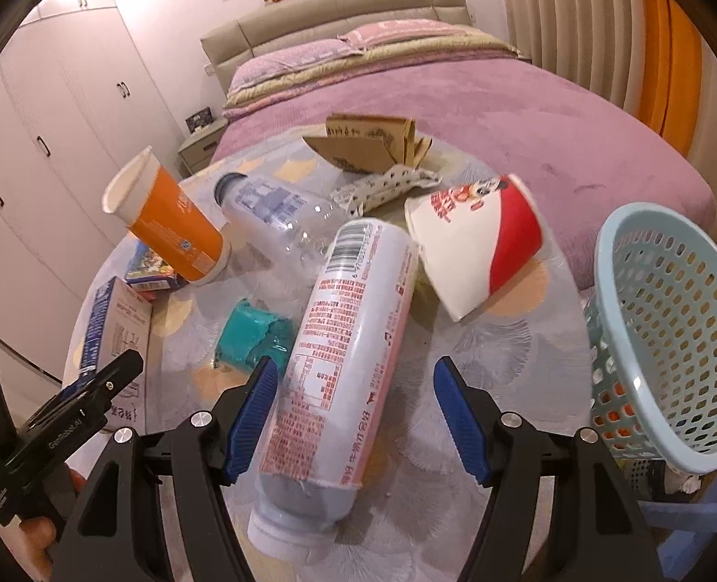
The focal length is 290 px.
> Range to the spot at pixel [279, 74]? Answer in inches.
44.3in
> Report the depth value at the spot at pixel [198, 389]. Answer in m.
0.172m
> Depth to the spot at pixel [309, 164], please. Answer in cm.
28.0cm
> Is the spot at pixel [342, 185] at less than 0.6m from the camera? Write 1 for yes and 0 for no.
1
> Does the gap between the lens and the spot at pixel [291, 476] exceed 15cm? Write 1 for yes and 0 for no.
0
